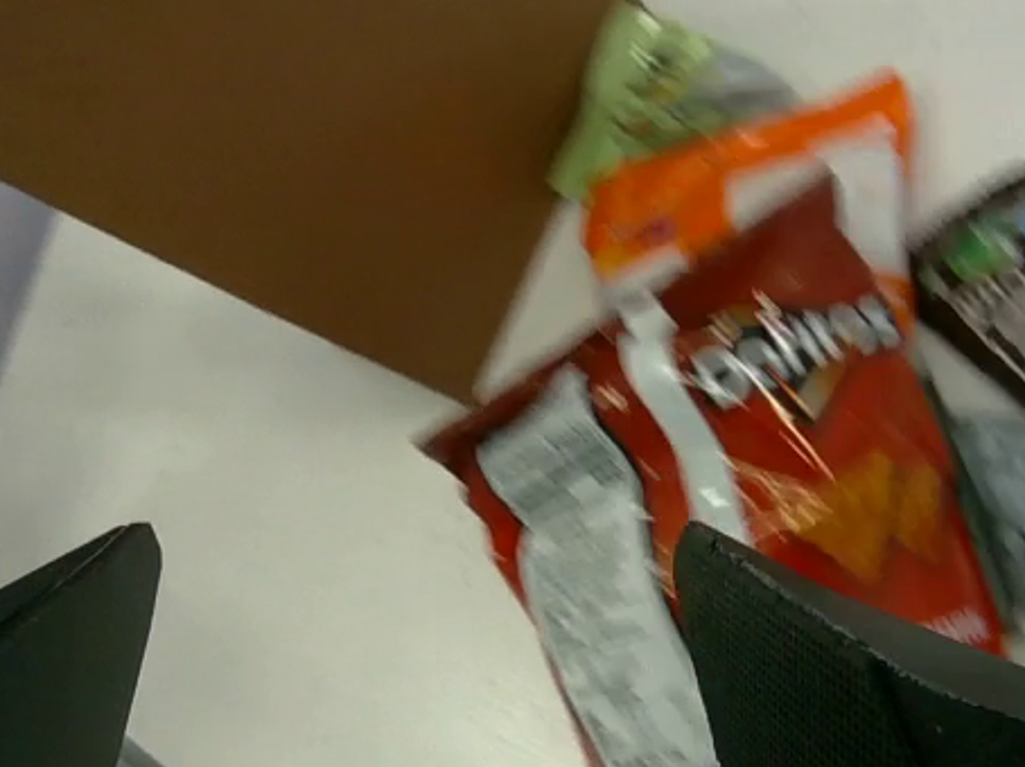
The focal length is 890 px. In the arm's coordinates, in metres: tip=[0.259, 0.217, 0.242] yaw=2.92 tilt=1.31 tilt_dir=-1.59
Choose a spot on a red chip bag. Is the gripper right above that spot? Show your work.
Red chip bag: pixel (752, 407)
Going straight down, the gripper lands at: (802, 651)
Offset right in the picture ≈ 0.020 m (measured parallel to the ground, though from here the point appears left of the landing spot)
Offset up in the picture ≈ 0.062 m
Picture right, in the arm's axes = (cos(yaw), sin(yaw)) = (cos(2.92), sin(2.92)) = (-0.976, 0.220)
Picture up, in the arm's axes = (-sin(yaw), cos(yaw)) = (-0.220, -0.976)
Move = offset right · picture right + offset up · picture up = 0.020 · (-0.976, 0.220) + 0.062 · (-0.220, -0.976) = (-0.033, -0.056) m
Goal = tip + move = (0.259, 0.217) + (-0.033, -0.056) = (0.226, 0.161) m
Length of the move = √((-0.033)² + (-0.056)²) = 0.065 m
Lined up (within 0.02 m)? 0.065 ≥ 0.02, so no
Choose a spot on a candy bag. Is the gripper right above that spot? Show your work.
Candy bag: pixel (673, 206)
Going straight down, the gripper lands at: (802, 651)
Offset right in the picture ≈ -0.014 m
Offset up in the picture ≈ 0.174 m
Picture right, in the arm's axes = (cos(yaw), sin(yaw)) = (cos(2.92), sin(2.92)) = (-0.976, 0.220)
Picture up, in the arm's axes = (-sin(yaw), cos(yaw)) = (-0.220, -0.976)
Move = offset right · picture right + offset up · picture up = -0.014 · (-0.976, 0.220) + 0.174 · (-0.220, -0.976) = (-0.025, -0.173) m
Goal = tip + move = (0.259, 0.217) + (-0.025, -0.173) = (0.234, 0.044) m
Length of the move = √((-0.025)² + (-0.173)²) = 0.175 m
Lined up (within 0.02 m)? 0.175 ≥ 0.02, so no
